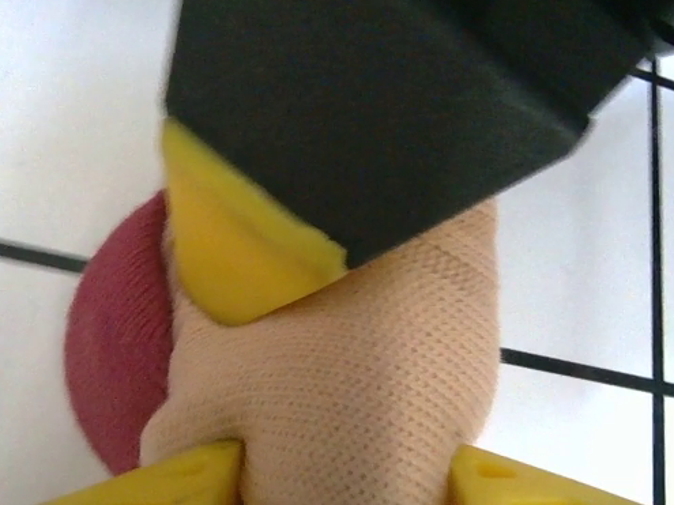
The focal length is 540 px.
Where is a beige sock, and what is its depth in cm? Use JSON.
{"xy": [353, 392], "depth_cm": 7.8}
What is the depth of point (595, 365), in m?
0.144
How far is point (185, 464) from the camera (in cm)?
8.1
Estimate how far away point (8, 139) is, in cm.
11.8
